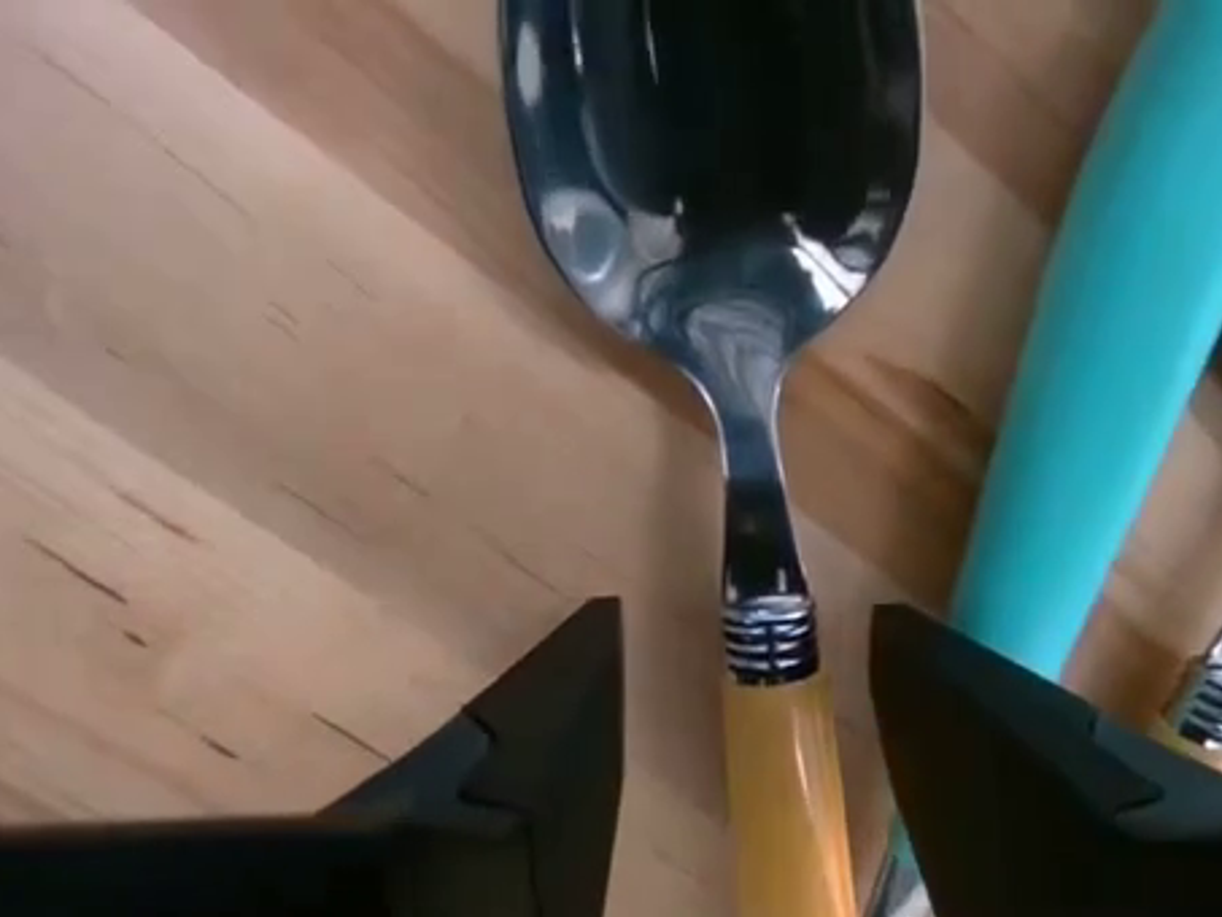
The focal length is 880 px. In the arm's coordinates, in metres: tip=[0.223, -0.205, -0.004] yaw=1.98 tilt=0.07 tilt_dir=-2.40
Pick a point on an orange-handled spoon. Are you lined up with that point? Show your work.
Orange-handled spoon: at (783, 783)
Going straight down, the gripper lands at: (773, 632)
Offset right in the picture ≈ 0.001 m
Offset up in the picture ≈ -0.015 m
Picture right, in the arm's axes = (cos(yaw), sin(yaw)) = (cos(1.98), sin(1.98)) = (-0.398, 0.917)
Picture up, in the arm's axes = (-sin(yaw), cos(yaw)) = (-0.917, -0.398)
Move = offset right · picture right + offset up · picture up = 0.001 · (-0.398, 0.917) + (-0.015) · (-0.917, -0.398) = (0.013, 0.007) m
New position = tip + move = (0.223, -0.205) + (0.013, 0.007) = (0.236, -0.198) m
Length of the move = √(0.013² + 0.007²) = 0.015 m
Lined up (within 0.02 m)? 0.015 < 0.02, so yes
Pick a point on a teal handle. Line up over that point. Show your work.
Teal handle: at (1137, 298)
Going straight down, the gripper lands at: (773, 632)
Offset right in the picture ≈ 0.033 m
Offset up in the picture ≈ 0.043 m
Picture right, in the arm's axes = (cos(yaw), sin(yaw)) = (cos(1.98), sin(1.98)) = (-0.398, 0.917)
Picture up, in the arm's axes = (-sin(yaw), cos(yaw)) = (-0.917, -0.398)
Move = offset right · picture right + offset up · picture up = 0.033 · (-0.398, 0.917) + 0.043 · (-0.917, -0.398) = (-0.053, 0.013) m
New position = tip + move = (0.223, -0.205) + (-0.053, 0.013) = (0.170, -0.192) m
Length of the move = √((-0.053)² + 0.013²) = 0.055 m
Already lined up (within 0.02 m)? 0.055 ≥ 0.02, so no
